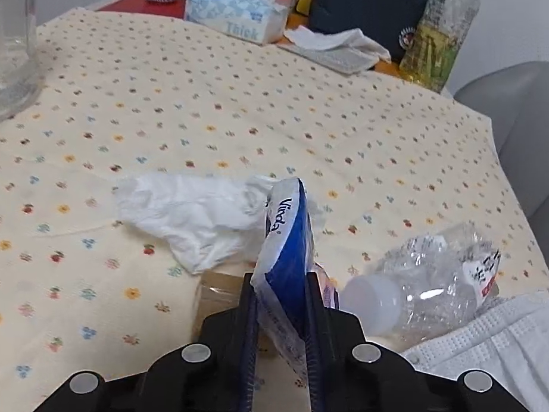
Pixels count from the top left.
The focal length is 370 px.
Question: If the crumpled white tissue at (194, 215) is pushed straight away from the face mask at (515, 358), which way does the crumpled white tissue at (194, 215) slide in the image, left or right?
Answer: left

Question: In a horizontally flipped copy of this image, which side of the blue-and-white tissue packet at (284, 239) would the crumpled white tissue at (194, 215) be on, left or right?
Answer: right

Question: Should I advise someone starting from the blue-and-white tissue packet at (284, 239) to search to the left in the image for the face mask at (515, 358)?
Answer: no

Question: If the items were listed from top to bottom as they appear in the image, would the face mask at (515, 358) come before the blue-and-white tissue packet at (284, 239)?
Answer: no

